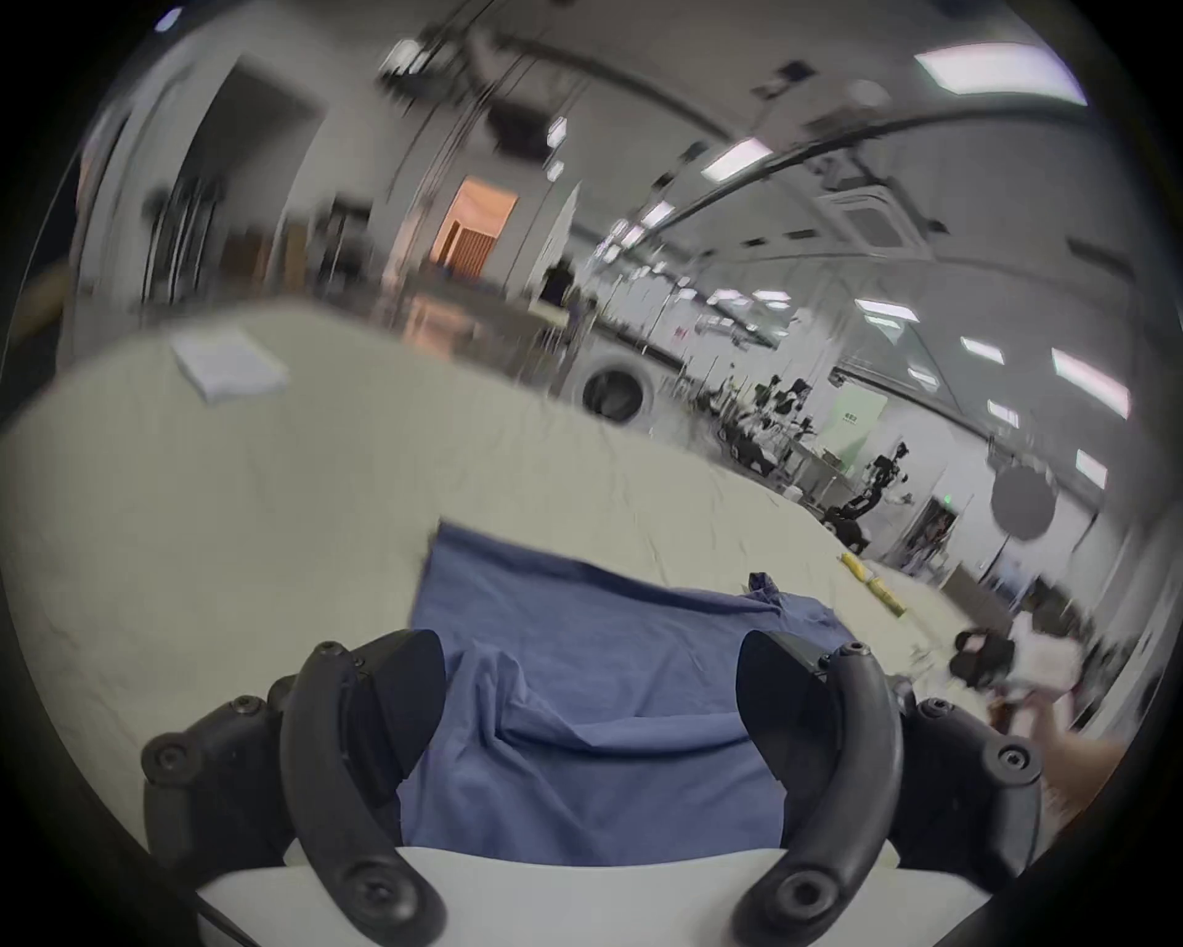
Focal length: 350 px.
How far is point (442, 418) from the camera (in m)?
0.552
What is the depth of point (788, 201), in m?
4.996
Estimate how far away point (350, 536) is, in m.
0.268
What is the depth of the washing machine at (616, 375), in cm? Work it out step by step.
True size ≈ 52.5 cm
Edges: (575, 354), (656, 396)
Size in the image = √((656 - 575)² + (396 - 354)²) = 91 px
Distance from the camera = focal length × true size / size in the image = 350 × 52.5 / 91 = 201.9 cm
